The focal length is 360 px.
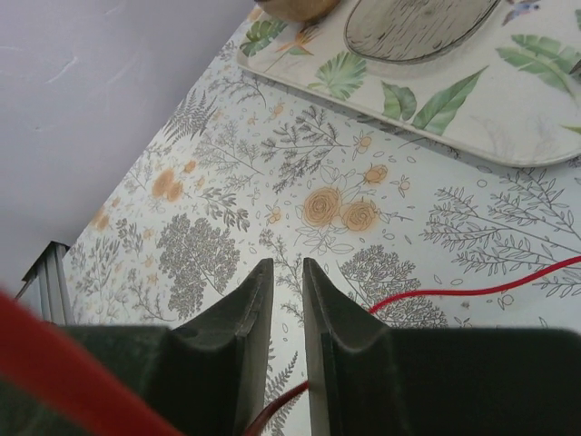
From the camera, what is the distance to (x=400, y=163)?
294mm

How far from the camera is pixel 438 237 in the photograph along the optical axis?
0.251m

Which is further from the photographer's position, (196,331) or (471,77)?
(471,77)

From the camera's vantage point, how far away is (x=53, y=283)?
0.578 meters

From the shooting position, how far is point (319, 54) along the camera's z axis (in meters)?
0.406

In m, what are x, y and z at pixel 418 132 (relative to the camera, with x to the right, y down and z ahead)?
(0.098, -0.069, 0.274)

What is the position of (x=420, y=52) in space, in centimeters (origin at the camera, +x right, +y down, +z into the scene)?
(11.7, -15.3, 31.8)

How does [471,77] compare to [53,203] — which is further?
[53,203]

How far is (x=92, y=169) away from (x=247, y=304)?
0.602 meters

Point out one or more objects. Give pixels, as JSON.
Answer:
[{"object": "cable", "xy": [472, 291]}]

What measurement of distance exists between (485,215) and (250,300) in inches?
7.99

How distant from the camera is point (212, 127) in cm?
48.8

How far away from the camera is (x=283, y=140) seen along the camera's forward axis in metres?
0.390

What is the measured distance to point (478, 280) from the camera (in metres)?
0.226

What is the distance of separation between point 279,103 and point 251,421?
0.394 metres

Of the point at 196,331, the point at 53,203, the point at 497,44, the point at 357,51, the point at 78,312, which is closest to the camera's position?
the point at 196,331

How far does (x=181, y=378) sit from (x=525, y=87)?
303 millimetres

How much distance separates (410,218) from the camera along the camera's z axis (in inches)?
10.60
